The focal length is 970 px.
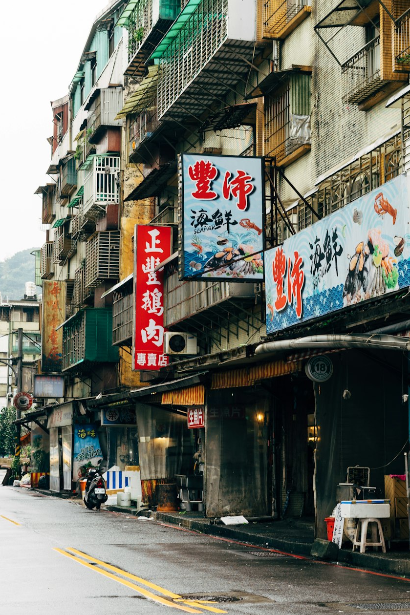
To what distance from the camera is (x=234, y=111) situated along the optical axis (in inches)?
933

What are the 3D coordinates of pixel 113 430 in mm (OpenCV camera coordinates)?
(-3767, 5076, 40178)

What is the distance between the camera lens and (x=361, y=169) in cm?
1658

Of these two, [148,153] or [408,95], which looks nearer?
[408,95]

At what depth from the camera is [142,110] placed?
34823 mm

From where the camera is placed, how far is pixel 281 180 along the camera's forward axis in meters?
22.8

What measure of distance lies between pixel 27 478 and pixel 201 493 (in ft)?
91.7

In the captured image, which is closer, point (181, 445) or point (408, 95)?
point (408, 95)

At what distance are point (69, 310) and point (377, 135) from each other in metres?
33.6

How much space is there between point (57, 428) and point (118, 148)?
13994 mm

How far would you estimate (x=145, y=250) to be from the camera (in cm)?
2874

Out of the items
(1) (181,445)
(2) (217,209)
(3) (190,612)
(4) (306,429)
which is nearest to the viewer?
(3) (190,612)

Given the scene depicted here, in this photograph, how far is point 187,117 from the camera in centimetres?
2888

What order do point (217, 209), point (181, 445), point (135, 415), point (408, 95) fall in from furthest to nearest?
point (135, 415)
point (181, 445)
point (217, 209)
point (408, 95)

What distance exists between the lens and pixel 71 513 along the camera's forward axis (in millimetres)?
28898

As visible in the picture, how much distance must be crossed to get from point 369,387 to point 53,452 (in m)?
30.2

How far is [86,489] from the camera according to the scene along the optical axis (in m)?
32.0

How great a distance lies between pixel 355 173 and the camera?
17204 millimetres

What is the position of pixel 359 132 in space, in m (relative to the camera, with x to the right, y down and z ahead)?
(3.00, -3.41, 18.92)

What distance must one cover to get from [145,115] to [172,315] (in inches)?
385

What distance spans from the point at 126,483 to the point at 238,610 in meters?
21.7

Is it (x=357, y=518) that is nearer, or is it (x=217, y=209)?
(x=357, y=518)

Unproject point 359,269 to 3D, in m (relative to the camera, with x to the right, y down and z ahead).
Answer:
(2.39, -0.59, 15.03)
